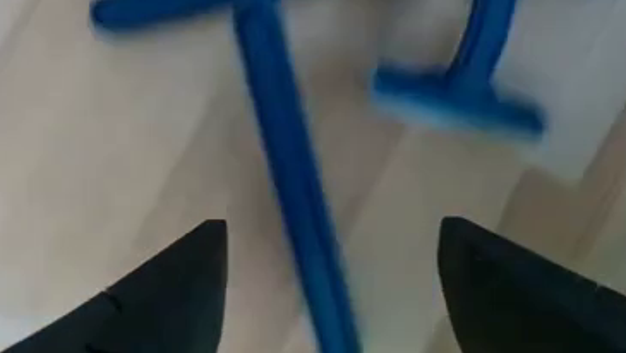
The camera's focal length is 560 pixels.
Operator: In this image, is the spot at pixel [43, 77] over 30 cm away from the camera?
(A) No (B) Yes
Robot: A
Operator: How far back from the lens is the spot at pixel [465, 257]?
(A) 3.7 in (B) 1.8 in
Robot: A
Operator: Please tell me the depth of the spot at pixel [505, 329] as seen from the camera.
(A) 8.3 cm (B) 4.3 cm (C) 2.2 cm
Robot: A
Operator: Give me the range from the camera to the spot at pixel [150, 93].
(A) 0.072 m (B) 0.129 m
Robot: B
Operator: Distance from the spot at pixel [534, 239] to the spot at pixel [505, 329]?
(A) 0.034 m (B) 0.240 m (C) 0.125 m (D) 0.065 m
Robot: D
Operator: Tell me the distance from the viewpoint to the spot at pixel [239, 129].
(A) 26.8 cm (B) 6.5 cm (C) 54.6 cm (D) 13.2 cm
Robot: D
